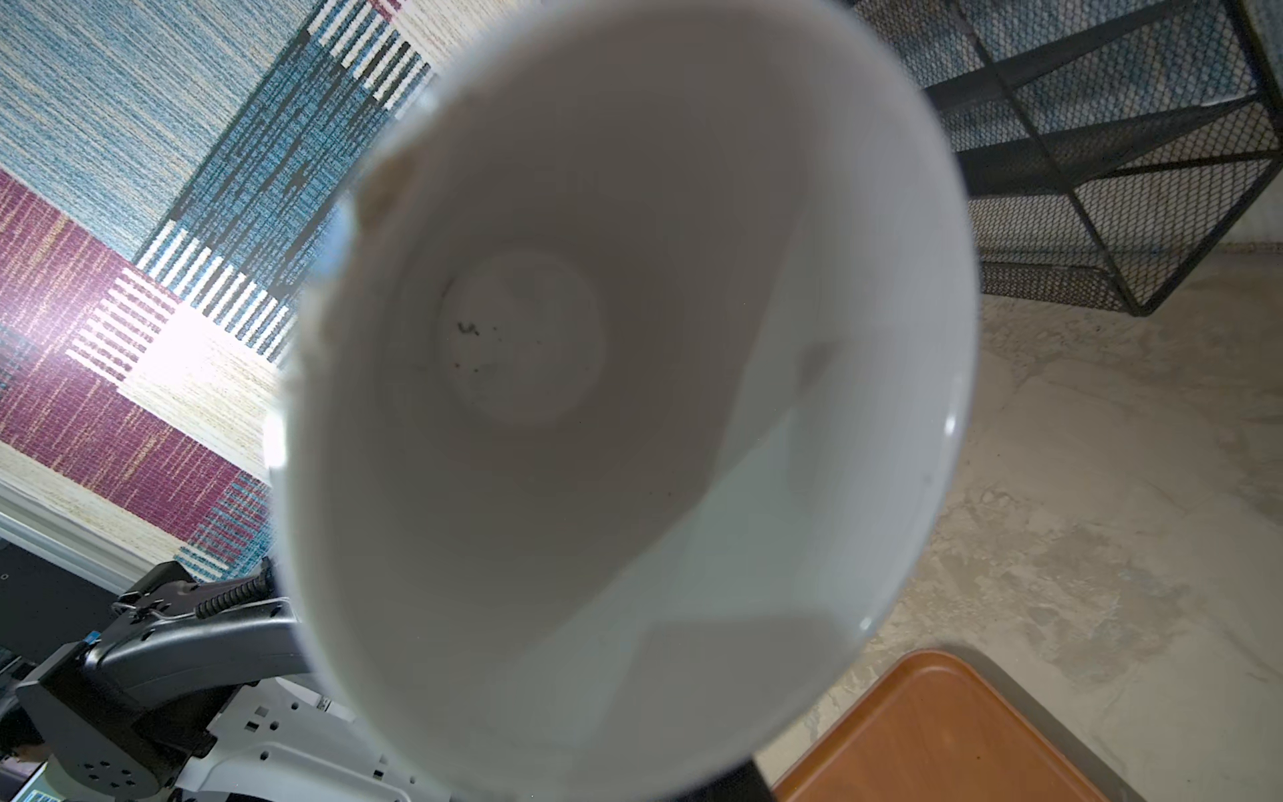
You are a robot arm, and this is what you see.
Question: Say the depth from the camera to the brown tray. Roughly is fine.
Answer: 0.30 m or so.

